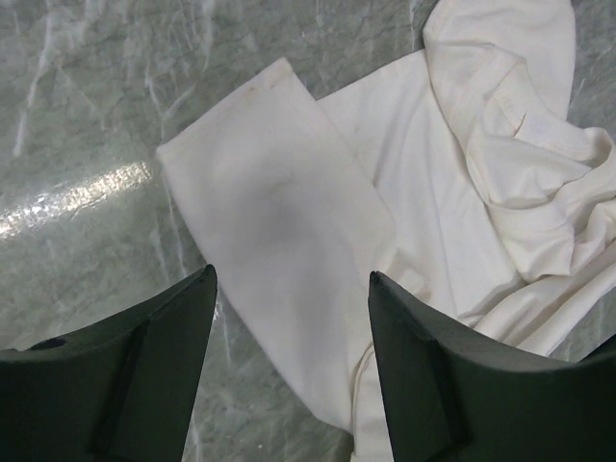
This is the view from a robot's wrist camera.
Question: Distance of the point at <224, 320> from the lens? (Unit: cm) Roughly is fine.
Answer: 26

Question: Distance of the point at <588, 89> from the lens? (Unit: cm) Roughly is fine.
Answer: 35

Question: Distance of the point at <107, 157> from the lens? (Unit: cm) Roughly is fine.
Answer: 23

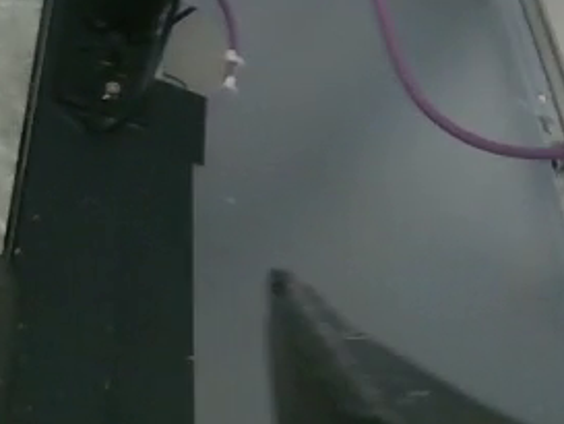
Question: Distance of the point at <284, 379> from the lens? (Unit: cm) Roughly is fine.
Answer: 13

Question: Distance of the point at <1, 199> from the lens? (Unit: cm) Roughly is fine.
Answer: 47

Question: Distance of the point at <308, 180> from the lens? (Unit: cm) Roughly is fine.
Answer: 63

